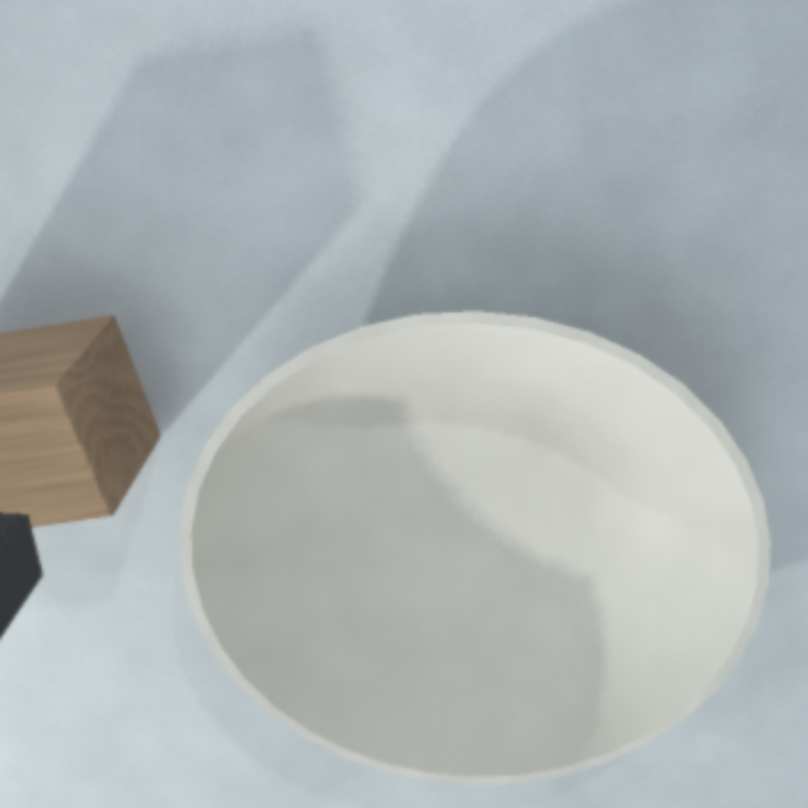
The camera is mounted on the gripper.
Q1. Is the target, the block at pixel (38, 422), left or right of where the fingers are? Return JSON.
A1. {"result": "left"}

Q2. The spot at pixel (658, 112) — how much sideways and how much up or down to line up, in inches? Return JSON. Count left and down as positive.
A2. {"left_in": -1.4, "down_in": -0.6}

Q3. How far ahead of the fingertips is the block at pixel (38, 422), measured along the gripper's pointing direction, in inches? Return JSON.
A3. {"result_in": 4.2}

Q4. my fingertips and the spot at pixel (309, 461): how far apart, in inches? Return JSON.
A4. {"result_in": 6.6}

